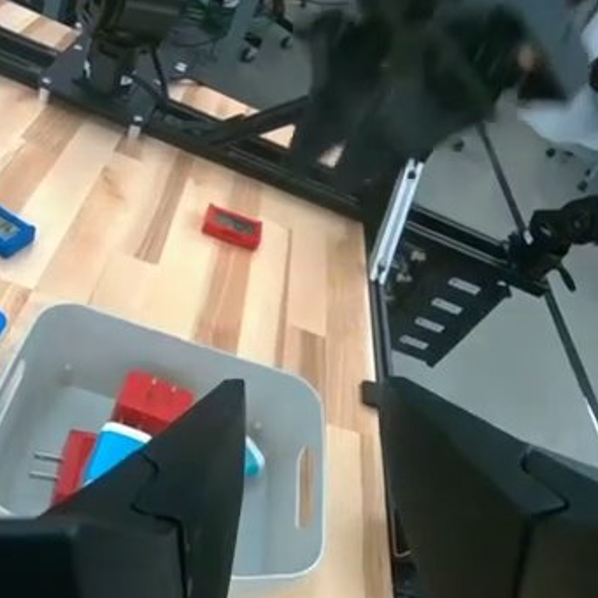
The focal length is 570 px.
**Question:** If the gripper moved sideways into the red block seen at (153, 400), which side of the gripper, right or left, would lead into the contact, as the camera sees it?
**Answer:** Left

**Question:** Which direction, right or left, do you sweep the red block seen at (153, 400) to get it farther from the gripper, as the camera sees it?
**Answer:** Left

